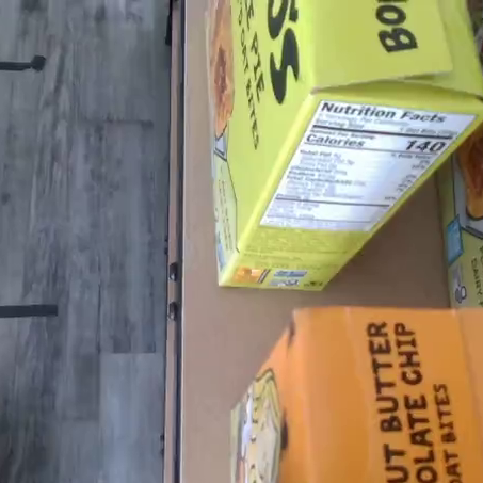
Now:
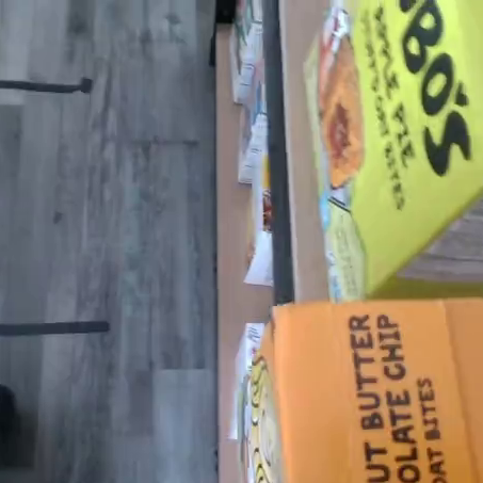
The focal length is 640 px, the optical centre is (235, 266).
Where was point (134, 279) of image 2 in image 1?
[84, 261]
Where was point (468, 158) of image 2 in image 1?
[297, 78]
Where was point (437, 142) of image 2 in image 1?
[278, 67]
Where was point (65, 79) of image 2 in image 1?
[17, 57]
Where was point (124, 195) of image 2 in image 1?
[75, 176]
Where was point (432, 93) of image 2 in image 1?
[274, 13]
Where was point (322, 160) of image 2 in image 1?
[211, 110]
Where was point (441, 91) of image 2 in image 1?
[280, 8]
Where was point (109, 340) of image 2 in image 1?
[56, 323]
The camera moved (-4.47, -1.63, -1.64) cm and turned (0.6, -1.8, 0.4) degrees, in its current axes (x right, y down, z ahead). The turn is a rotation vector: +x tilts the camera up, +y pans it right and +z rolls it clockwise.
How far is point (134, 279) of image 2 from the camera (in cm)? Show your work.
Match in image 1: (84, 261)
Lens distortion: small
Without the rotation = (84, 261) rotated by (-0.6, 1.8, -0.4) degrees = (105, 269)
Shift in x = 105 - 134 = -29 px
Pixels from centre = 105 - 235 = -130 px
Depth = (focal length · move right - pixels from centre · move ahead) / shift = (640 · (-4.47) - (-130) · (-1.64)) / (-29) = (-2860.8 - 213.2) / (-29) = -3074 / (-29) = 106.0 cm
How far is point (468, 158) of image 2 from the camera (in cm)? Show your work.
Match in image 1: (297, 78)
Lens distortion: small
Without the rotation = (297, 78) rotated by (-0.6, 1.8, -0.4) degrees = (316, 84)
Shift in x = 316 - 468 = -152 px
Pixels from centre = 316 - 235 = 81 px
Depth = (focal length · move right - pixels from centre · move ahead) / shift = (640 · (-4.47) - 81 · (-1.64)) / (-152) = (-2860.8 - (-132.84)) / (-152) = -2727.96 / (-152) = 17.9 cm
